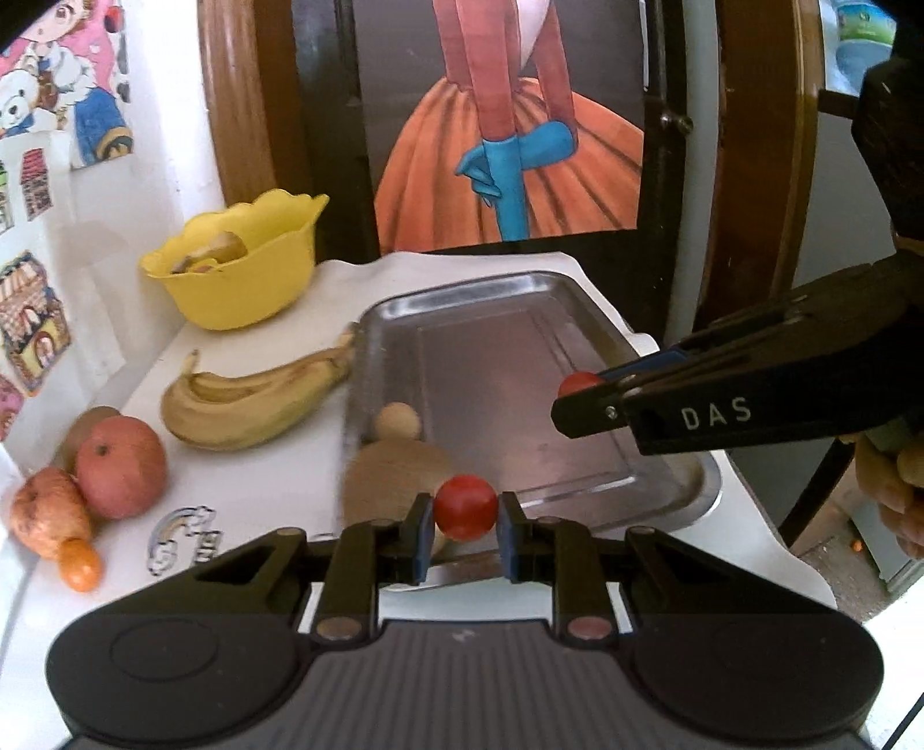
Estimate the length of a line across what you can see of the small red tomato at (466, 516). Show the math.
Actual size ≈ 2.3 cm
Endpoints: (466, 474), (466, 541)
Size in pixels = 541 − 474 = 67 px
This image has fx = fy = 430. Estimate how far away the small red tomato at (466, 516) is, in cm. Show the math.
Distance from the camera = focal length × actual size ÷ size in pixels = 430 × 2.3 ÷ 67 = 14.8 cm
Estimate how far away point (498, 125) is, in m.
0.691
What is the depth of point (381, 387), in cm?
31.5
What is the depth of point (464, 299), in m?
0.411
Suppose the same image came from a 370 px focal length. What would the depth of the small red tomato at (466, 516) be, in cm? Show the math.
Distance from the camera = focal length × actual size ÷ size in pixels = 370 × 2.3 ÷ 67 = 12.7 cm
